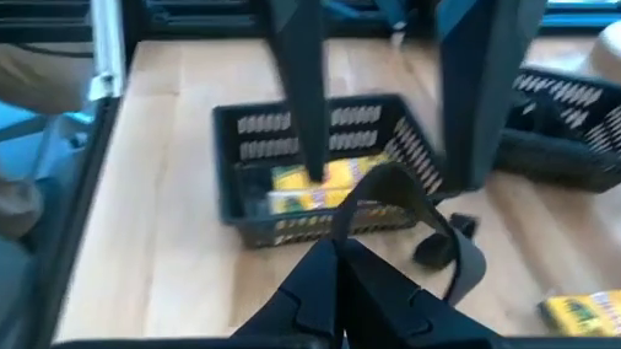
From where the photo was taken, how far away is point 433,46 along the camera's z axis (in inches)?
19.74

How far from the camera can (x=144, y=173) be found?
1.063 feet

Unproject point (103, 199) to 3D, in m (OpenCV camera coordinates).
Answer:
(-0.159, 0.019, 0.304)

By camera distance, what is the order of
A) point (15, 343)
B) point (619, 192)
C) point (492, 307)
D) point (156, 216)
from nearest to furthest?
point (15, 343) < point (492, 307) < point (156, 216) < point (619, 192)

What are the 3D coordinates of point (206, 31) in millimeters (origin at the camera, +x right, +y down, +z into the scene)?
(-122, -168, 469)

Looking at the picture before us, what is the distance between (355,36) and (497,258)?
12.68 inches

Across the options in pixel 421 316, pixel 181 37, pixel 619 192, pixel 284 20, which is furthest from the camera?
pixel 181 37

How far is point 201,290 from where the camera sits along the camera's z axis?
0.26 m

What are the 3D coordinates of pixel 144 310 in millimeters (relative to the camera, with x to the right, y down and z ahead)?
(-105, 86, 247)

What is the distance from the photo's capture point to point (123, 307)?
0.809ft

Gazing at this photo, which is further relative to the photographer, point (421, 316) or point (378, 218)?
point (378, 218)

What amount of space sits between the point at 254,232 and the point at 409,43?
35.4 centimetres

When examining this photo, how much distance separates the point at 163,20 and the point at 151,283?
0.33 metres

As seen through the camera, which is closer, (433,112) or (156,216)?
(156,216)

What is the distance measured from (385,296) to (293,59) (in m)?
0.06

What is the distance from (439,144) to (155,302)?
0.28 m

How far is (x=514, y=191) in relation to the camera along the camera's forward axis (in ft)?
1.11

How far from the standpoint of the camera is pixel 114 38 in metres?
0.39

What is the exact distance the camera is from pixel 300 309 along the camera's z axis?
0.214 feet

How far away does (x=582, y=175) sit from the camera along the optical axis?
0.32m

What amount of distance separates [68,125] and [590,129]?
4.971 ft

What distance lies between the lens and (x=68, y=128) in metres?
1.39

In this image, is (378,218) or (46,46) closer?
(378,218)
